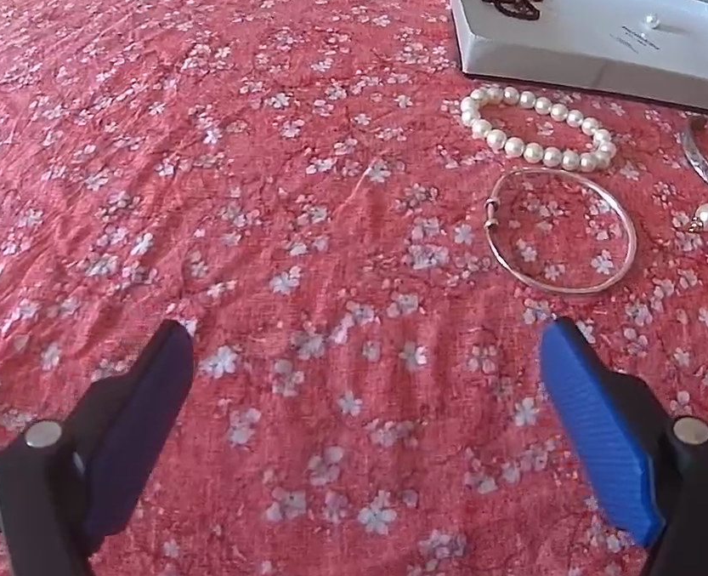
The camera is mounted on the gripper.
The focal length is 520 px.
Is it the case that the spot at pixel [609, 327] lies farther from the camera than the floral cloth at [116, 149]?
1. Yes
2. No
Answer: 2. No
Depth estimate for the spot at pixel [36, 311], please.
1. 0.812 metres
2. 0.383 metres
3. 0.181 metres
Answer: 3. 0.181 metres
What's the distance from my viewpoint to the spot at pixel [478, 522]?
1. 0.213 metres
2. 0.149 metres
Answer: 2. 0.149 metres
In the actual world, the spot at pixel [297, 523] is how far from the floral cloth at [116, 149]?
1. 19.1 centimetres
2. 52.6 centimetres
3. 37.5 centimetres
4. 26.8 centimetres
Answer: 1. 19.1 centimetres
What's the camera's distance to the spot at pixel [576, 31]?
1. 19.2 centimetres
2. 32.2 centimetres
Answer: 2. 32.2 centimetres
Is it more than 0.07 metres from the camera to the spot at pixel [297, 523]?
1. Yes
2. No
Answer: 1. Yes
